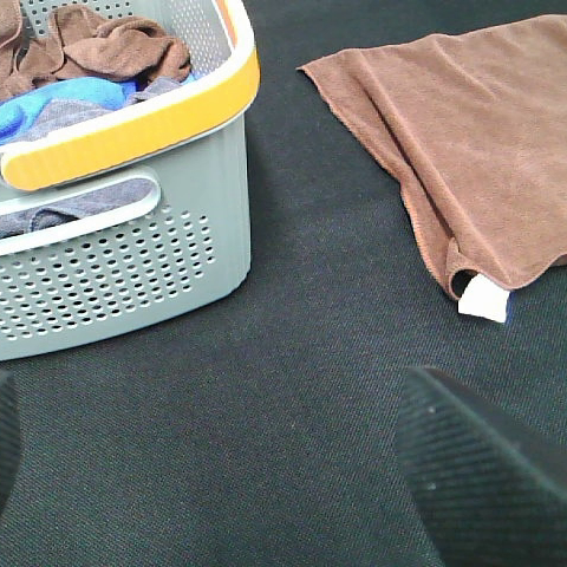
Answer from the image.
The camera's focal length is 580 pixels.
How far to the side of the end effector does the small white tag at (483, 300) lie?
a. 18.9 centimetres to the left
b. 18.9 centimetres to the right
b
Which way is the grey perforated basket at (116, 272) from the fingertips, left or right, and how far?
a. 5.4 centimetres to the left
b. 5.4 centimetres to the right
a
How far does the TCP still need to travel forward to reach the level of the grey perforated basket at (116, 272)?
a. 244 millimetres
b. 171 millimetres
a
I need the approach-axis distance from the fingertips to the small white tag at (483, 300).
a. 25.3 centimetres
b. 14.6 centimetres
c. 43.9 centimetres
a
